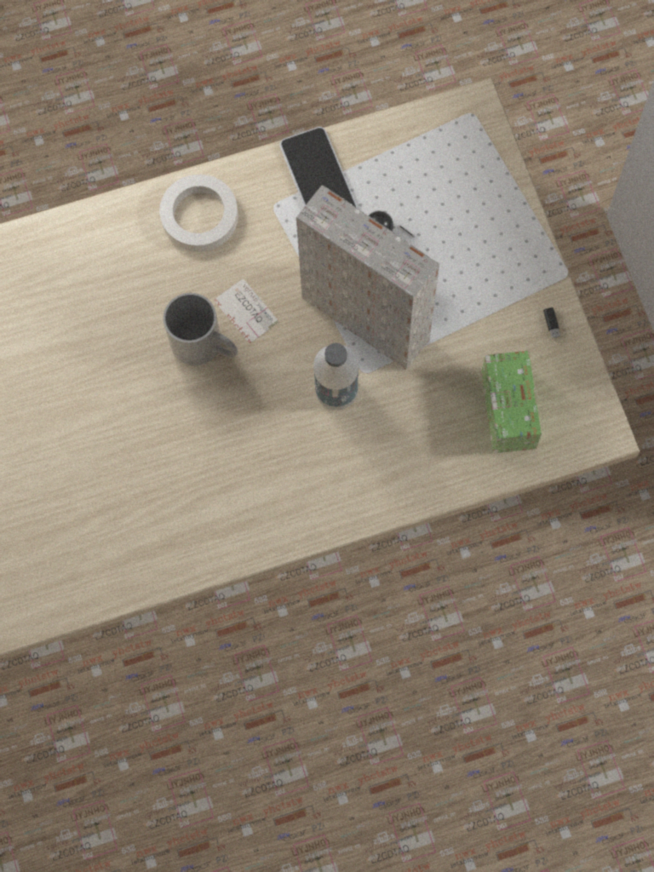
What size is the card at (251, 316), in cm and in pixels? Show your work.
True span ≈ 8.5 cm
Edge pixels: (228, 289), (264, 332)
Apparent span = √((264 − 228)² + (332 − 289)²) = 56 px
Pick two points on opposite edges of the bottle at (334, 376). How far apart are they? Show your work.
True span ≈ 5.9 cm
Edge pixels: (314, 376), (358, 376)
Apparent span = 358 − 314 = 44 px
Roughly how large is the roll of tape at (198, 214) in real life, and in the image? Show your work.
True span ≈ 11.8 cm
Edge pixels: (198, 174), (198, 251)
Apparent span = 251 − 174 = 77 px
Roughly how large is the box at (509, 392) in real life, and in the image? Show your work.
True span ≈ 13.8 cm
Edge pixels: (504, 353), (518, 451)
Apparent span = √((518 − 504)² + (451 − 353)²) = 99 px
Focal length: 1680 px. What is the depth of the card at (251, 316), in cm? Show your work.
Depth = focal length × true span / apparent span = 1680 × 8.5 / 56 = 255.0 cm
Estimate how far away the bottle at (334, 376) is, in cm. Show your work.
Depth = focal length × true span / apparent span = 1680 × 5.9 / 44 = 225.3 cm
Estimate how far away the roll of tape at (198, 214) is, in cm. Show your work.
Depth = focal length × true span / apparent span = 1680 × 11.8 / 77 = 257.5 cm
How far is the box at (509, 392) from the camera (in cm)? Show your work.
Depth = focal length × true span / apparent span = 1680 × 13.8 / 99 = 234.2 cm
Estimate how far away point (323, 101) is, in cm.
334.3
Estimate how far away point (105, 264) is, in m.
2.459
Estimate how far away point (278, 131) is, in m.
3.325
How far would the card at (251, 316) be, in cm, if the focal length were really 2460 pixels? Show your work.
Depth = focal length × true span / apparent span = 2460 × 8.5 / 56 = 373.4 cm
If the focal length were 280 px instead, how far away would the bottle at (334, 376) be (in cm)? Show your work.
Depth = focal length × true span / apparent span = 280 × 5.9 / 44 = 37.5 cm
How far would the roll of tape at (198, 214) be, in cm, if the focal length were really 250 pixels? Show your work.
Depth = focal length × true span / apparent span = 250 × 11.8 / 77 = 38.3 cm
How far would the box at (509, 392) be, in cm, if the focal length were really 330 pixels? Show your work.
Depth = focal length × true span / apparent span = 330 × 13.8 / 99 = 46.0 cm
